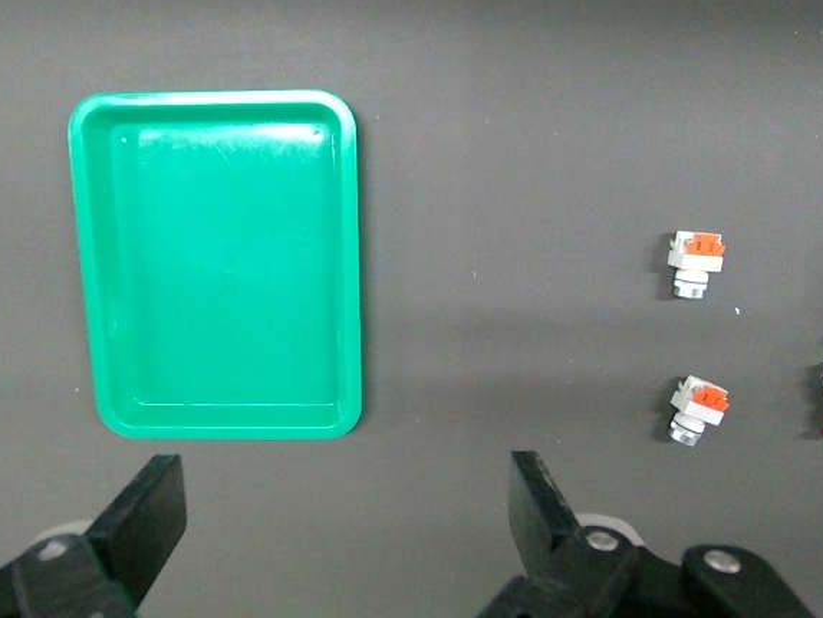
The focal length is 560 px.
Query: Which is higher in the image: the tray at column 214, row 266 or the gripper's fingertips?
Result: The tray at column 214, row 266
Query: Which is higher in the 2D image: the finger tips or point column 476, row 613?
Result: The finger tips
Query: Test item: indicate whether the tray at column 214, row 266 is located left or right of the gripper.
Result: Left
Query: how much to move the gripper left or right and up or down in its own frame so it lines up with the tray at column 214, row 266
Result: Left: 157 mm / up: 41 mm
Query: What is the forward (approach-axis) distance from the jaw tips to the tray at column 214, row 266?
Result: Approx. 390 mm
